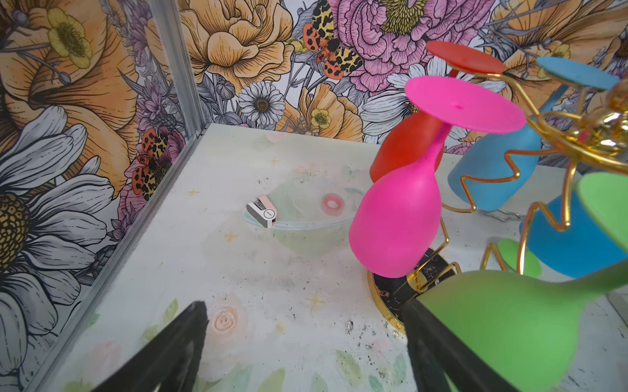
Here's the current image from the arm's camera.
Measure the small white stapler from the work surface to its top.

1 in

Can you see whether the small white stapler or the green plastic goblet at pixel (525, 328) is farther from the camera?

The small white stapler

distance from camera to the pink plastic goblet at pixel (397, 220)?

8 in

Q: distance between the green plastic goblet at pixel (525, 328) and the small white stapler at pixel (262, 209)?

14 in

